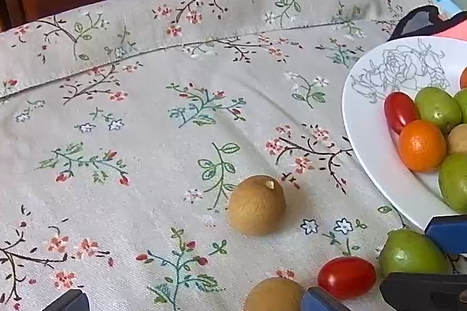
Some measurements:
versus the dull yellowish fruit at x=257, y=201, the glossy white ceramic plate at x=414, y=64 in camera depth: farther
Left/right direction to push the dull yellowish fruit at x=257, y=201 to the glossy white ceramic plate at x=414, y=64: right.
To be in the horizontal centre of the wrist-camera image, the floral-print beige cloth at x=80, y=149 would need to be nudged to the right.
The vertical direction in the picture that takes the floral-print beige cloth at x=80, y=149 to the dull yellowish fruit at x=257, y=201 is down.
